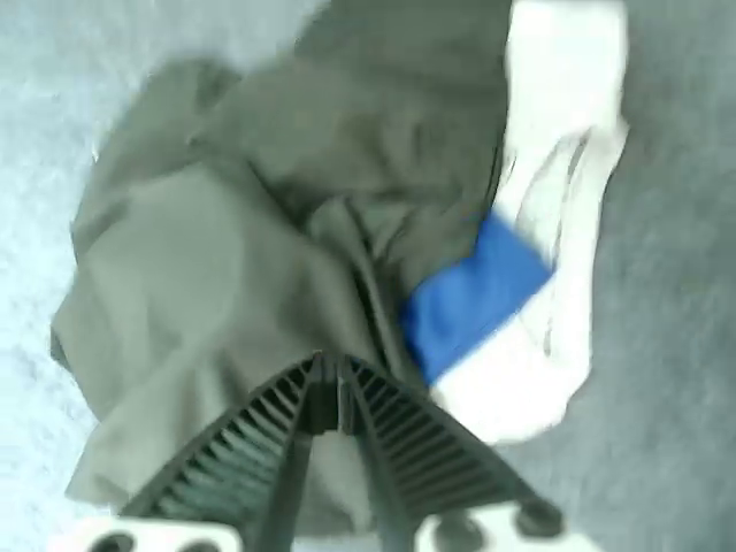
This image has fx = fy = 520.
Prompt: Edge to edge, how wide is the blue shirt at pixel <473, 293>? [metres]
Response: 0.040 metres, roughly.

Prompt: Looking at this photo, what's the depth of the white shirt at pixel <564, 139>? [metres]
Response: About 0.254 metres.

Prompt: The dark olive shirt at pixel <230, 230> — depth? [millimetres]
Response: Close to 233 millimetres.

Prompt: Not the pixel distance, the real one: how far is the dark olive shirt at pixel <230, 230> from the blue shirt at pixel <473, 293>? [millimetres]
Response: Looks like 119 millimetres.

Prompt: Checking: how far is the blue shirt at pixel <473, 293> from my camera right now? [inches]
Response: The depth is 10.0 inches.

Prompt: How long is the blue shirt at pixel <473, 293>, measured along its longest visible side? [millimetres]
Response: My estimate is 78 millimetres.

